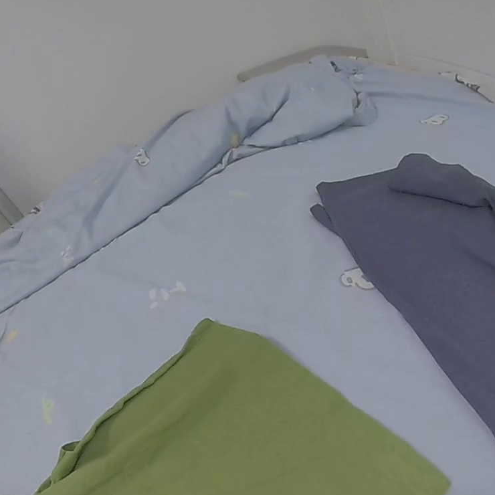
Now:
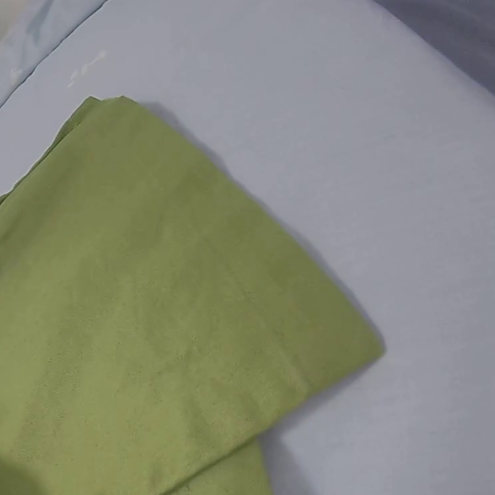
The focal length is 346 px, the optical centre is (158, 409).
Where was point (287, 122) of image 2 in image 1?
[365, 417]
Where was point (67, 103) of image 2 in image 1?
[158, 326]
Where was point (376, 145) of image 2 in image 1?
[415, 441]
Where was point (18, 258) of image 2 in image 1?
[167, 473]
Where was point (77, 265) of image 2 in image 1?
[235, 492]
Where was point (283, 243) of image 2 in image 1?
out of view
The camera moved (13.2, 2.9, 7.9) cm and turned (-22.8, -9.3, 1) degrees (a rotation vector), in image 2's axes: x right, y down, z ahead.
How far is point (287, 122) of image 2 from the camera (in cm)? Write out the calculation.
Same point in image 1: (365, 417)
Lens distortion: too large to triangulate
Depth ≈ 10.4 cm
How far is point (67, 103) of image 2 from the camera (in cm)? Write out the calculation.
Same point in image 1: (158, 326)
Lens distortion: too large to triangulate
Depth ≈ 23.3 cm
